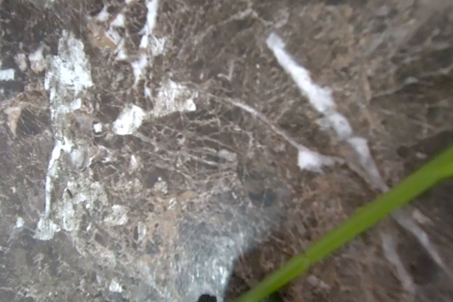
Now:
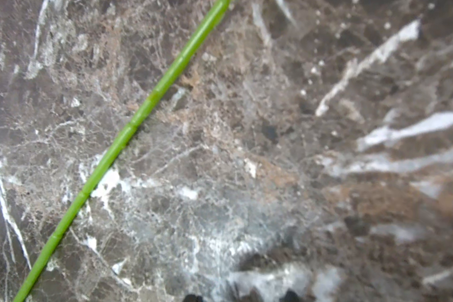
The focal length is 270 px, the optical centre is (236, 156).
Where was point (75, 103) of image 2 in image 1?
[116, 287]
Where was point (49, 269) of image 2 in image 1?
out of view
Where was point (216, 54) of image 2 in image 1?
[329, 281]
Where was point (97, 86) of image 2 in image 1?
[148, 275]
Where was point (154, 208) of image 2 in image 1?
out of view
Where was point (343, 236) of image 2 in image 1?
out of view
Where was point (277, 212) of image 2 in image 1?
out of view
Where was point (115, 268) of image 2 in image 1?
out of view
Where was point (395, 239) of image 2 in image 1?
out of view
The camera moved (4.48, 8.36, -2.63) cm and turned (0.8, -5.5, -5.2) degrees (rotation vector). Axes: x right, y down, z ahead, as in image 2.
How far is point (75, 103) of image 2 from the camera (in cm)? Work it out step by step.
Same point in image 1: (116, 287)
Lens distortion: small, but non-square pixels can throw off triangulation
Estimated depth: about 15.8 cm
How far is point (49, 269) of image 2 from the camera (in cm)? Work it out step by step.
Same point in image 1: out of view, so can't triangulate
Estimated depth: about 17.0 cm
